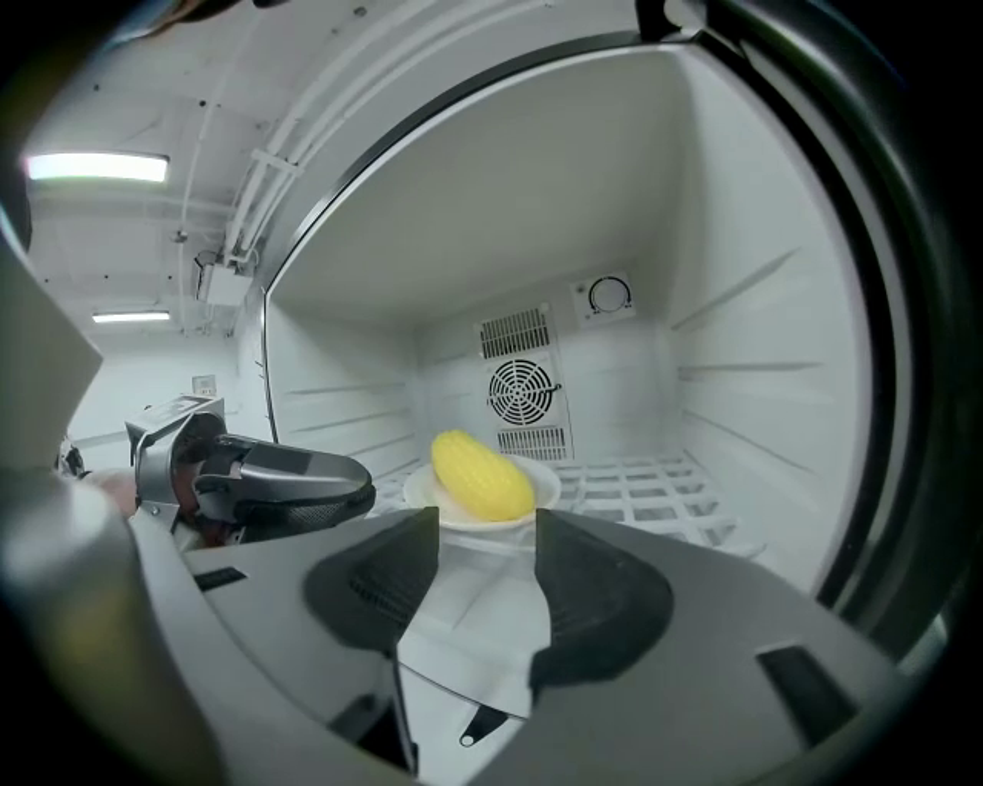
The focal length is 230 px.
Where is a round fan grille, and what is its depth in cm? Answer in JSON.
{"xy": [519, 389], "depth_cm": 28.6}
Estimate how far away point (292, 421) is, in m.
0.20
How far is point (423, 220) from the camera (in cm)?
14.6
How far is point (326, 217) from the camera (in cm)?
11.9
